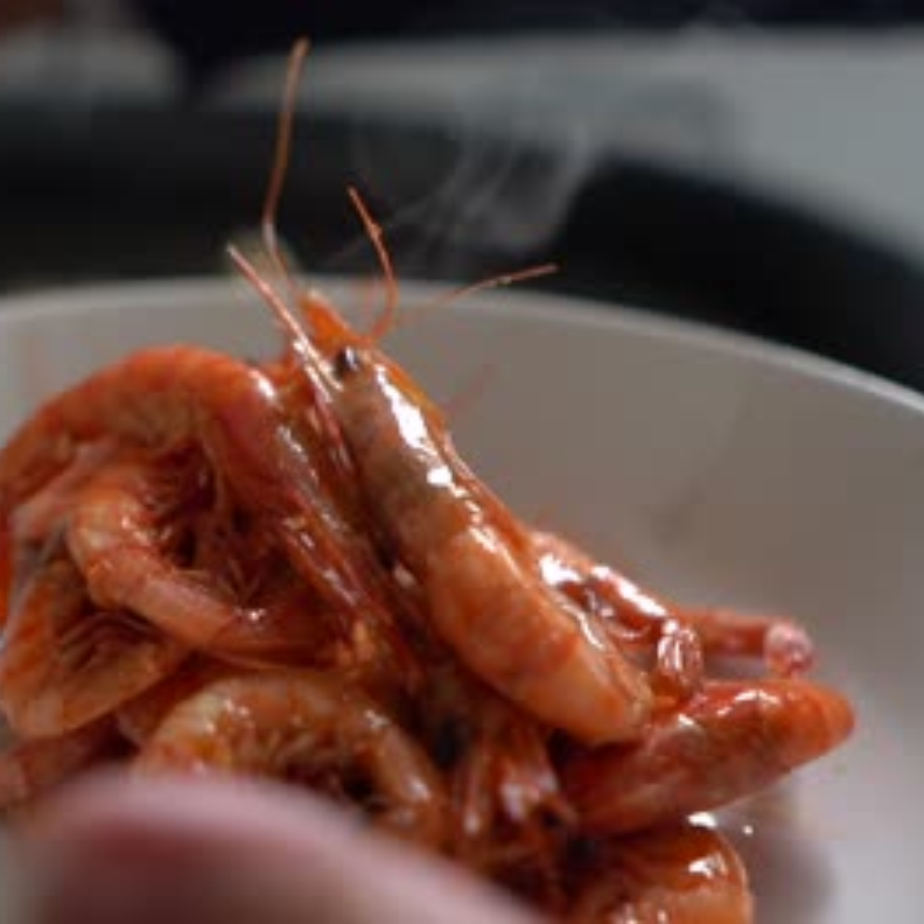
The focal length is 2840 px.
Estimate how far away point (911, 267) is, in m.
0.507
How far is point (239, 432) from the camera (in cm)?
36.9
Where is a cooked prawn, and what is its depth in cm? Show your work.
Position in the image: (460, 537)
Edge pixels: (236, 253), (610, 740)
Apparent span = sqrt((610 - 236)^2 + (740 - 253)^2) = 614 px
Physical span: about 7.5 cm
Distance = focal length * physical span / apparent span = 2840 * 7.5 / 614 = 34.7 cm
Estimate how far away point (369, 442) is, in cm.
36.4
